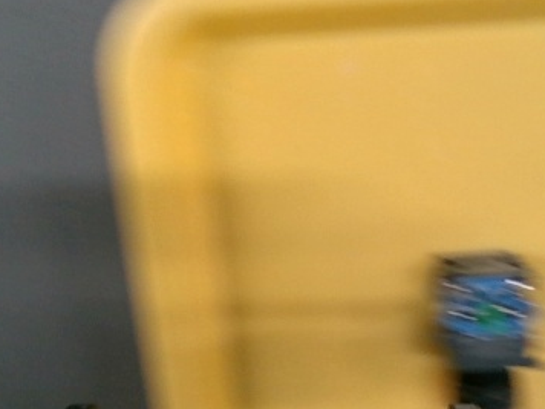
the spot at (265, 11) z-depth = 21.4 cm.
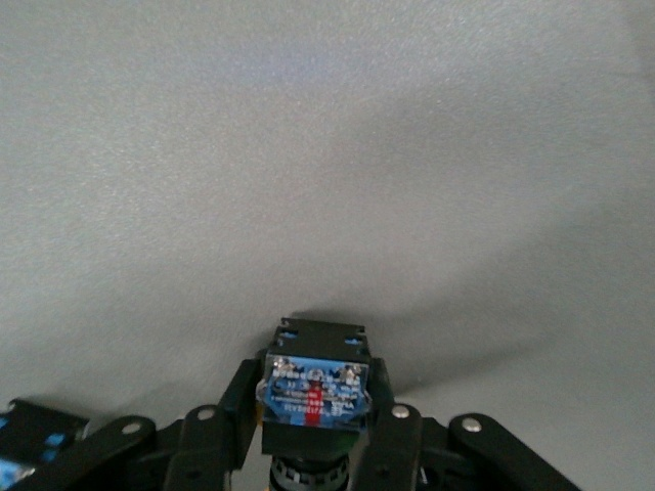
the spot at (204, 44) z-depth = 13.3 cm.
